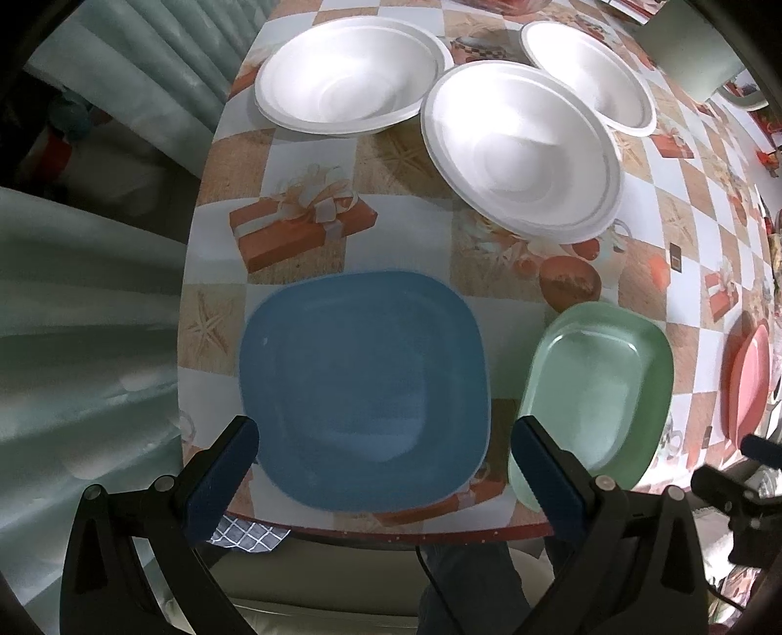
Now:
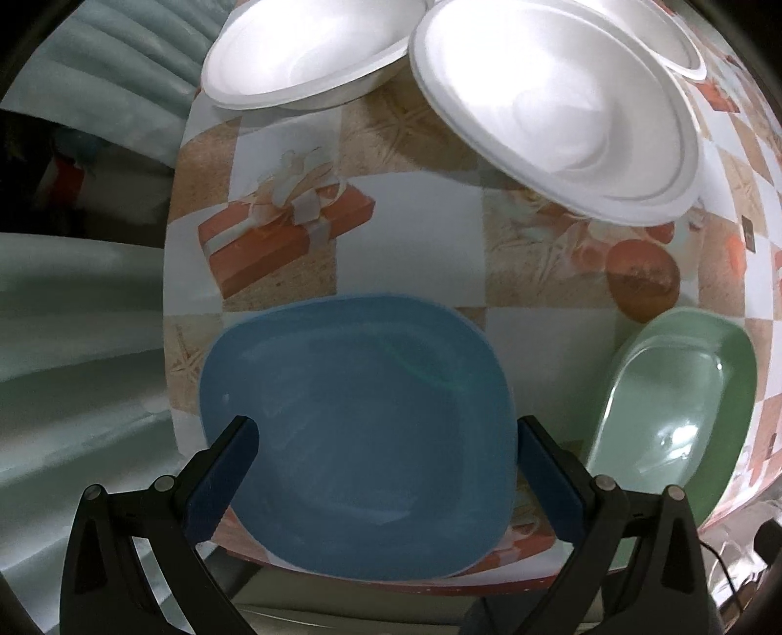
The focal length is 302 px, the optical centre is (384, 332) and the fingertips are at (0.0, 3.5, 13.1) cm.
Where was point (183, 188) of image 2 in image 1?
[216, 178]
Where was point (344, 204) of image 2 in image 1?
[355, 212]
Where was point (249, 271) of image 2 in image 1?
[274, 253]
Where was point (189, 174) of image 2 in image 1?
[223, 167]
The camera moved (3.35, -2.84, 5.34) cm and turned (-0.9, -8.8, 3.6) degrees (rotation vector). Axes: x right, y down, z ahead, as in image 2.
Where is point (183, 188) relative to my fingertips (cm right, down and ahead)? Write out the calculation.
In image 1: (216, 178)
Lens distortion: too large to triangulate
Depth by eye ≈ 18.9 cm
Right of the camera ≈ -16.8 cm
Down from the camera ≈ -12.0 cm
From the fingertips = (right, down, depth) - fingertips = (-16.8, -12.0, 18.9) - (0.0, 3.5, 13.1) = (-16.8, -15.5, 5.8) cm
Is that point where the fingertips would close? no
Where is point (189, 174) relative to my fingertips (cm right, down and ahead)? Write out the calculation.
In image 1: (223, 167)
Lens distortion: too large to triangulate
Depth by eye ≈ 18.7 cm
Right of the camera ≈ -16.3 cm
Down from the camera ≈ -13.2 cm
From the fingertips = (right, down, depth) - fingertips = (-16.3, -13.2, 18.7) - (0.0, 3.5, 13.1) = (-16.3, -16.7, 5.6) cm
Is that point where the fingertips would close? no
